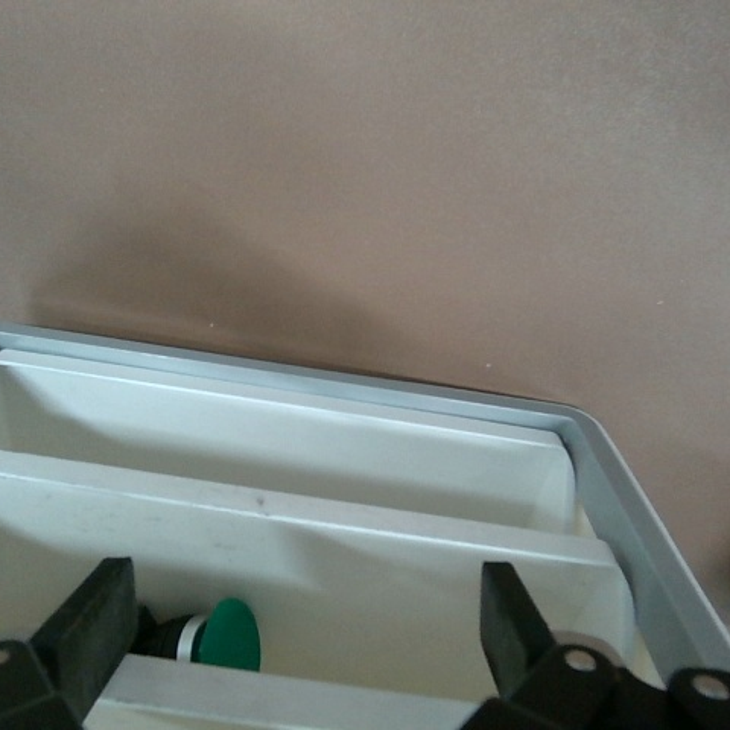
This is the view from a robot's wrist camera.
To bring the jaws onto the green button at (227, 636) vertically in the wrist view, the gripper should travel 0.03 m down.
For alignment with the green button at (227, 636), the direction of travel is left.
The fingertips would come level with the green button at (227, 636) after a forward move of 0.04 m.
